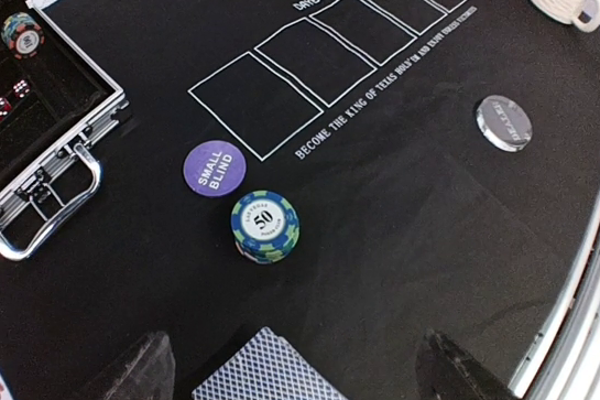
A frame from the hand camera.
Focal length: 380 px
Query: 2 cm: is the purple disc near <214, 168> wider than that?
A) Yes
B) No
Result: A) Yes
Query: How far is the purple disc near <214, 168> from me, looking through this camera?
A) 70 cm
B) 44 cm
C) 27 cm
Result: C) 27 cm
Query: Compute the depth of the playing cards near <275, 397> in camera coordinates.
A) 34 cm
B) 10 cm
C) 18 cm
D) 5 cm
Result: C) 18 cm
